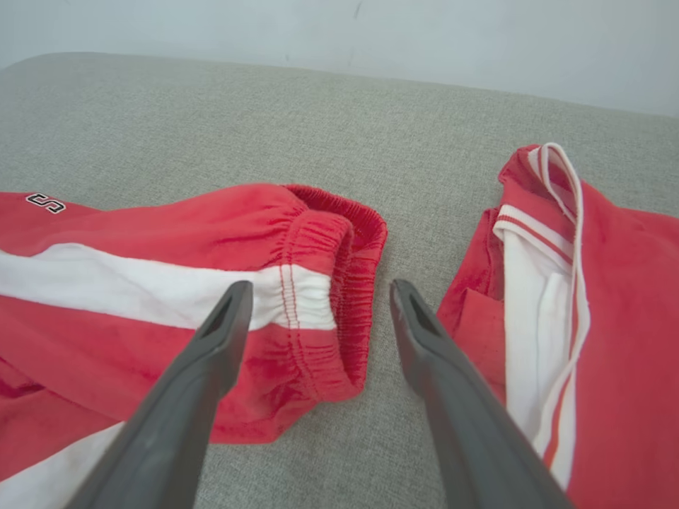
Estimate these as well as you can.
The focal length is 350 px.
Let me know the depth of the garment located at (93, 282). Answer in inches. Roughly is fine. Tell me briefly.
Seen from the camera, the garment located at (93, 282) lies at a depth of 5 in.

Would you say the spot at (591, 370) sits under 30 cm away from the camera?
yes

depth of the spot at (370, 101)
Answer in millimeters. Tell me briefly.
The spot at (370, 101) has a depth from the camera of 279 mm.

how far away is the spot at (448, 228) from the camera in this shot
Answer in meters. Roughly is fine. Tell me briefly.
The spot at (448, 228) has a depth from the camera of 0.19 m.

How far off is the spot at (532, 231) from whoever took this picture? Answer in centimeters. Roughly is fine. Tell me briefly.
Looking through the camera, the spot at (532, 231) is about 15 cm away.

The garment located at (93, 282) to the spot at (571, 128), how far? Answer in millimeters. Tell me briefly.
The estimated distance from the spot at (571, 128) to the garment located at (93, 282) is 300 mm.

